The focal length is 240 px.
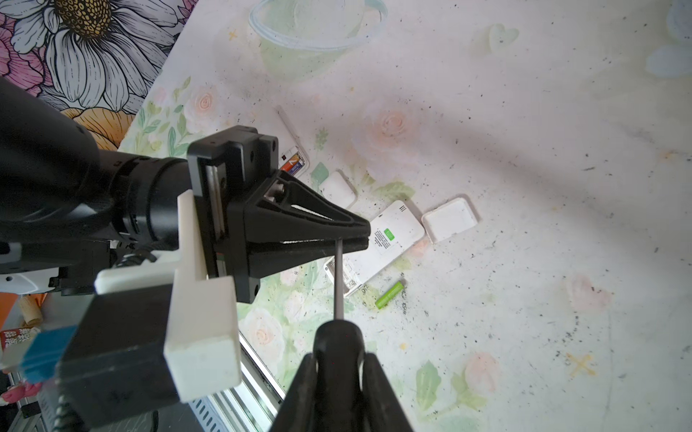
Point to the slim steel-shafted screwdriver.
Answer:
[338, 284]

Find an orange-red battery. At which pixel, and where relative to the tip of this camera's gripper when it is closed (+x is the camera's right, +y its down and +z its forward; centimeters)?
[296,163], offset (-6.6, -14.5, 28.1)

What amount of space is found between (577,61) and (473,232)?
0.689 ft

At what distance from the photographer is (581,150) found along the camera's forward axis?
0.858ft

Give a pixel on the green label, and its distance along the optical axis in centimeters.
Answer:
(388, 233), 30.6 centimeters

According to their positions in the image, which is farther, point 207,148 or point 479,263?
point 479,263

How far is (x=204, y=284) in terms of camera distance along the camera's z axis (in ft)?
0.30

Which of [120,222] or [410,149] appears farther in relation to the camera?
[410,149]

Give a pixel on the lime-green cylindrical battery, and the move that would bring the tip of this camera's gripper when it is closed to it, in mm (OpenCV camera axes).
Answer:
(390,294), offset (65, 28, 212)

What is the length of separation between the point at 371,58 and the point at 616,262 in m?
0.37

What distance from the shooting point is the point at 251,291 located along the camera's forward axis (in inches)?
6.47

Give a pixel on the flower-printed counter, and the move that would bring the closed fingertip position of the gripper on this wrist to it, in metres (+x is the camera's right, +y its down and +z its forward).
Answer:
[542, 168], offset (0.230, -0.114, 0.178)

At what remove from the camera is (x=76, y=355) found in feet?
0.22

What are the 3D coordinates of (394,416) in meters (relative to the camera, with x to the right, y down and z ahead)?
(0.012, 0.040, 0.055)

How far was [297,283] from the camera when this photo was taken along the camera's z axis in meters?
0.36

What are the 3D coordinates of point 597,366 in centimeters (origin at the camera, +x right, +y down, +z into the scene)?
(25.5, 12.7, 23.8)

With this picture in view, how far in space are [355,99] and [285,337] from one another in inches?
13.73

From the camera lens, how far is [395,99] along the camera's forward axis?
0.34 meters

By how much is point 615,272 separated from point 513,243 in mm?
89

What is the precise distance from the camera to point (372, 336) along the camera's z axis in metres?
0.32

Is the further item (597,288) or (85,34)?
(85,34)

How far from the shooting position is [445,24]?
329 millimetres
